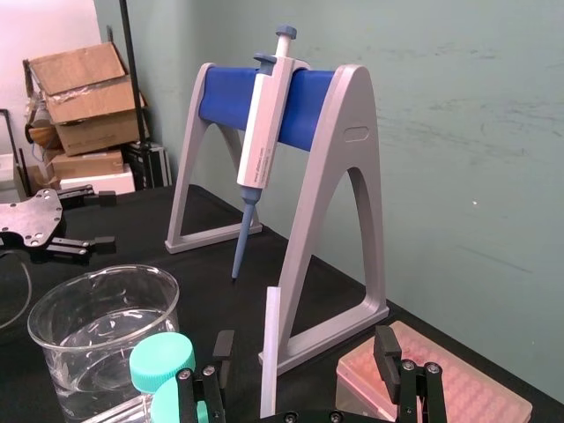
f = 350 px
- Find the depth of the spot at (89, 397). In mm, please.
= 211
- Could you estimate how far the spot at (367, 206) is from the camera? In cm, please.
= 33.2
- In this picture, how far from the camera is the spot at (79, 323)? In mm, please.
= 266
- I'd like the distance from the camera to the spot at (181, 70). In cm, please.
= 140.7
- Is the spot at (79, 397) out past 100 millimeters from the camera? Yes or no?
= Yes.
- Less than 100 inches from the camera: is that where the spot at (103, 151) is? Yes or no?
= Yes.
